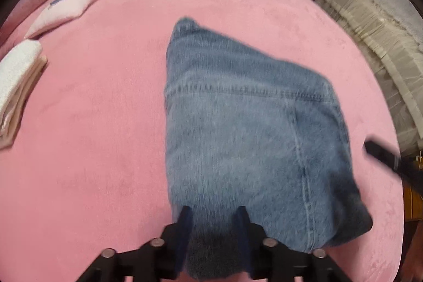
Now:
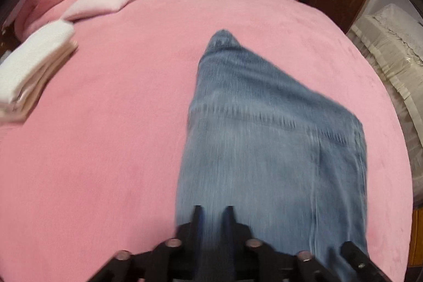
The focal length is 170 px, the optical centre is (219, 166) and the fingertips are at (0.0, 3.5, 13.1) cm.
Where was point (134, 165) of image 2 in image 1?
[121, 157]
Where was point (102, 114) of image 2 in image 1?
[85, 118]
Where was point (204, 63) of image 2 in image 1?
[172, 49]
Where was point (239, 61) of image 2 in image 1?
[205, 41]
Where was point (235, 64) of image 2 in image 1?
[201, 45]
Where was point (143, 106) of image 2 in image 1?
[121, 101]
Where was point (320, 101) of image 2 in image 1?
[287, 67]
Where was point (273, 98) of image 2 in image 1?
[242, 70]
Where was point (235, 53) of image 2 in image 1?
[200, 35]
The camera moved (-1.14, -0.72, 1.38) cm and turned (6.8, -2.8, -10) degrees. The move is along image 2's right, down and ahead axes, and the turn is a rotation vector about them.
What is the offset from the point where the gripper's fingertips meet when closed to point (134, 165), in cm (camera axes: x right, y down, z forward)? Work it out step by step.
In image 1: (121, 157)
Lens distortion: too large to triangulate
Depth ≈ 17.8 cm
Right of the camera ≈ -9.7 cm
Down from the camera ≈ -0.1 cm
Offset = (right, down, depth) - fingertips = (-9.7, -0.1, 17.8) - (0.0, 3.5, 13.1) = (-9.7, -3.6, 4.7) cm
Is that point where the fingertips would close? no
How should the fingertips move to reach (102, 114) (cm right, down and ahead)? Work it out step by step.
In image 1: (85, 118)
Lens distortion: too large to triangulate
Depth ≈ 19.2 cm
Right of the camera ≈ -16.5 cm
Down from the camera ≈ -7.3 cm
Offset = (right, down, depth) - fingertips = (-16.5, -7.3, 19.2) - (0.0, 3.5, 13.1) = (-16.5, -10.8, 6.1) cm
Is that point where the fingertips would close? no
